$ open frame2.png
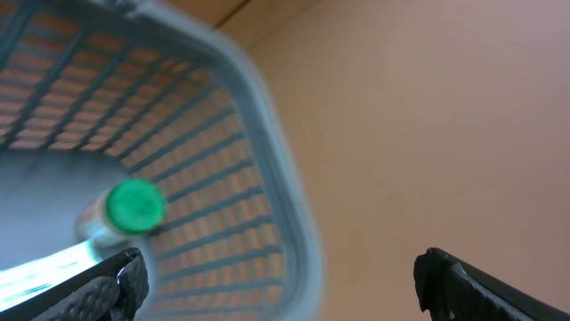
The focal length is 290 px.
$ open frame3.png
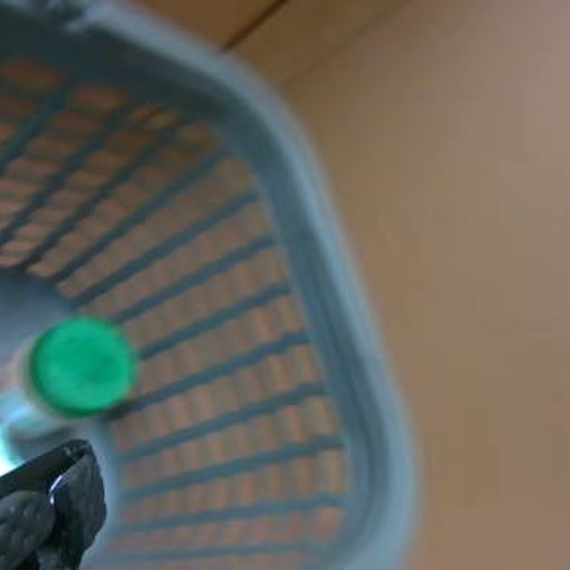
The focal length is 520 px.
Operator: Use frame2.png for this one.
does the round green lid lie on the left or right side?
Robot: left
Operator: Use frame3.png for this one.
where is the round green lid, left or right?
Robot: left
